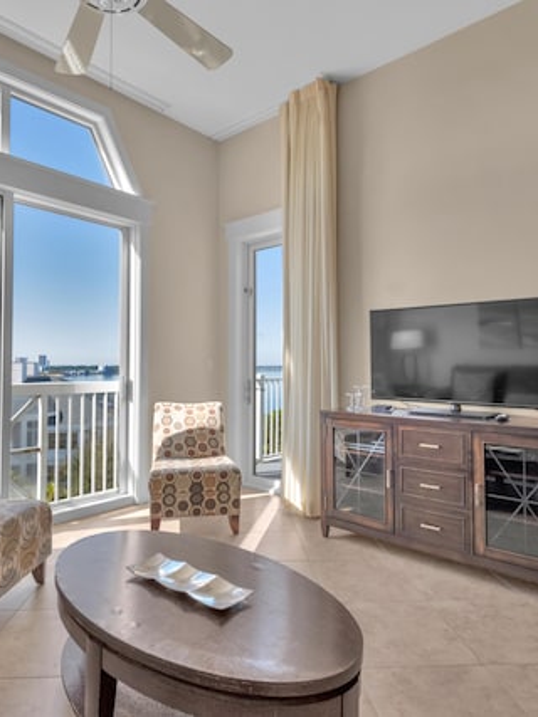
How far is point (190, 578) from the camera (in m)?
1.509
